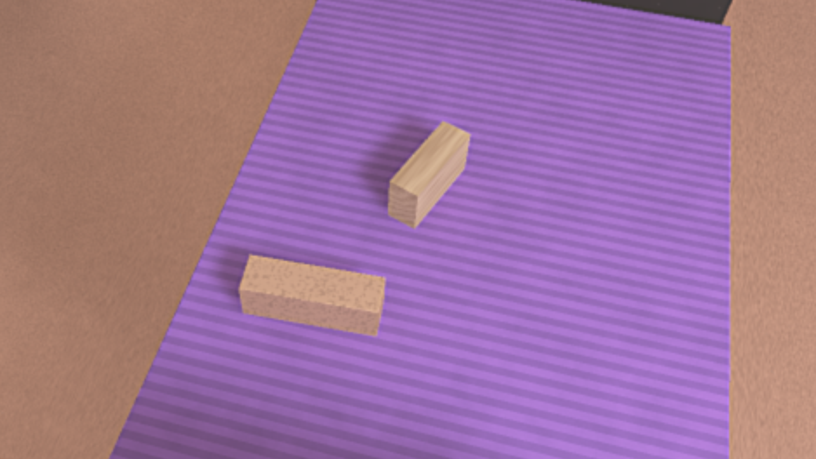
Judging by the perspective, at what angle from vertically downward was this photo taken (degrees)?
37
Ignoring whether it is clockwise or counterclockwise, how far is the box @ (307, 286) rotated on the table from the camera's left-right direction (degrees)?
9
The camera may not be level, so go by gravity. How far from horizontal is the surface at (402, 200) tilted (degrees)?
89
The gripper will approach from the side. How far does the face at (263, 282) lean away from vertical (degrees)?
88
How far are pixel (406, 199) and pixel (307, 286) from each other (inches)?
6.5
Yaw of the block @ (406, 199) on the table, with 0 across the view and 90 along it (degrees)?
57
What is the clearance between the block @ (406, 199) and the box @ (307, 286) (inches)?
4.3
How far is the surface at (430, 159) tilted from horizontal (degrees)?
0
